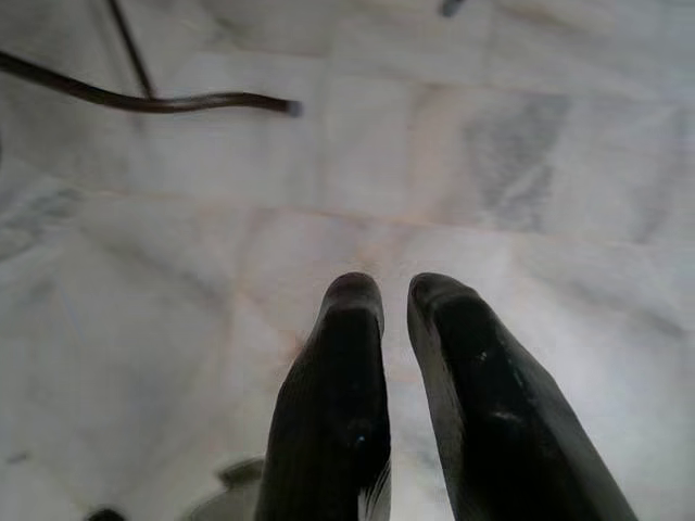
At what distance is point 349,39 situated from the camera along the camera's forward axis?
0.811 metres

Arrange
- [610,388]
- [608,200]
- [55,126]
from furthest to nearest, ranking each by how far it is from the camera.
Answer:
[55,126], [608,200], [610,388]

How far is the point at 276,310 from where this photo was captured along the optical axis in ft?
2.224

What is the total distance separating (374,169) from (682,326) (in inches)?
20.36

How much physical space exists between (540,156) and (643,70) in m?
0.257

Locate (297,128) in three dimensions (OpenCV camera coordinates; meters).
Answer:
(-0.090, -0.228, 0.779)

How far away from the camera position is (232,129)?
790 mm

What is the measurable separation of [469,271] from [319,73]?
1.473 ft

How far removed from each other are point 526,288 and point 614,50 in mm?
478

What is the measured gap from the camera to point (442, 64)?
78.8 cm

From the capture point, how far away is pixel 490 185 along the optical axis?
720mm

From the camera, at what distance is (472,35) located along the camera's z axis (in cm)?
79.7

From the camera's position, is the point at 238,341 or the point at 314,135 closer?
the point at 238,341

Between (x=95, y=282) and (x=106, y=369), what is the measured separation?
0.498 feet

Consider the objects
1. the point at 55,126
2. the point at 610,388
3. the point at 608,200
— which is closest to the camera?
the point at 610,388

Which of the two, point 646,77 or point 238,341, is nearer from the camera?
point 238,341

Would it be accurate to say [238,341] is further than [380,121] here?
No

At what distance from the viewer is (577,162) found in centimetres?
73.2

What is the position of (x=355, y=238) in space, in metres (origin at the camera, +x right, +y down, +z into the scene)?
(0.013, -0.030, 0.709)

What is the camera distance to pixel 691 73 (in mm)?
761

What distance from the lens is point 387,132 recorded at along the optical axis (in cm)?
76.5

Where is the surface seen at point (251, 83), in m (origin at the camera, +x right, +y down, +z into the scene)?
(-0.177, -0.320, 0.806)

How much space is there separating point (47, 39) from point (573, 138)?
3.351ft
